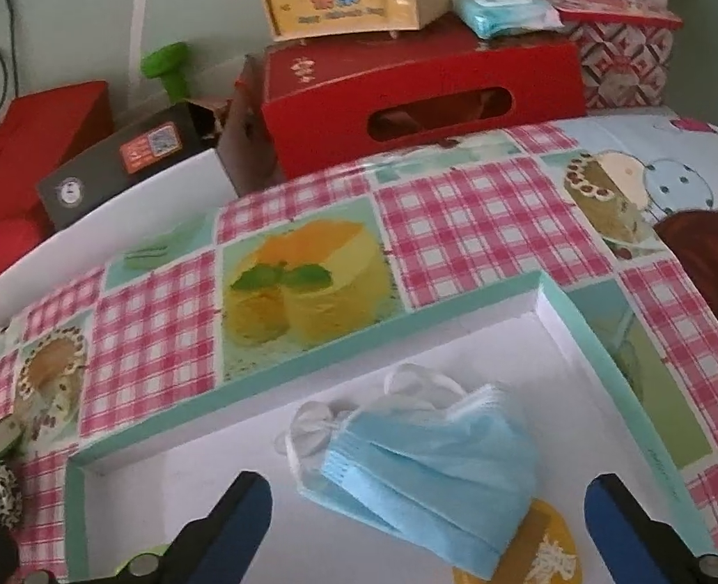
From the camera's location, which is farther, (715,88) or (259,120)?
(715,88)

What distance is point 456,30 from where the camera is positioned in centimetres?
42.9

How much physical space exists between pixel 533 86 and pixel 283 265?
325 millimetres

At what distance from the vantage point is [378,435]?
16.7 cm

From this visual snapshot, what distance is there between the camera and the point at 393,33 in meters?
0.436

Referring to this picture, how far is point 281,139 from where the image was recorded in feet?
1.319

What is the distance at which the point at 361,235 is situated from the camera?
289 millimetres

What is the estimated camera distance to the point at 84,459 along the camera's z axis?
0.679 ft

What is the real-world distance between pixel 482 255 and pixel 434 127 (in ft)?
0.700

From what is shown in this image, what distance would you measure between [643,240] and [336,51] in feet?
1.278

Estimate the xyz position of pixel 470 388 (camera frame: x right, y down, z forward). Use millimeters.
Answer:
(54, 47, 201)

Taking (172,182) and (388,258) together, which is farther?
(172,182)

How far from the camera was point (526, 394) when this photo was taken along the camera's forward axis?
0.191 m

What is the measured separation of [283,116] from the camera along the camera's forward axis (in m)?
0.393

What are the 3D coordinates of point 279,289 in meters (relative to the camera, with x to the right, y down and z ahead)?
(-0.052, -0.002, 0.277)

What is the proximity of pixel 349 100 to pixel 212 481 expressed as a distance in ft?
1.150

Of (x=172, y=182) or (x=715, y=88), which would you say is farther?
(x=715, y=88)

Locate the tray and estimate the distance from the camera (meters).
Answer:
(310, 361), 0.207 meters
